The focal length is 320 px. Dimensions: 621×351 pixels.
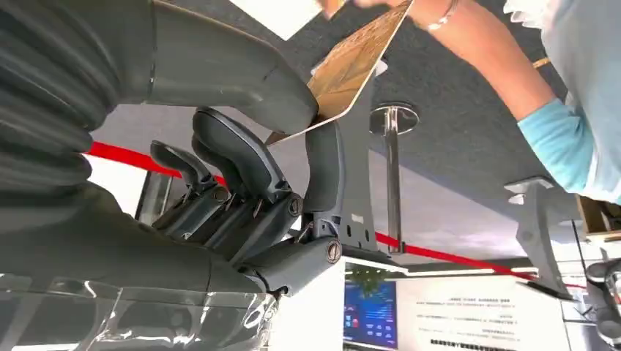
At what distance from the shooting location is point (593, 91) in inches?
20.41

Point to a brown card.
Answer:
(352, 61)

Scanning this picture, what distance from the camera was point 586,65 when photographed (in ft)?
1.763

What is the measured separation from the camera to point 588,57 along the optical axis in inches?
21.00

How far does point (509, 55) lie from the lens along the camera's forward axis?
21.94 inches

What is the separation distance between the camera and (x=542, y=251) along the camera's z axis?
2.725 metres

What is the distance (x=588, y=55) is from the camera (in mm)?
534
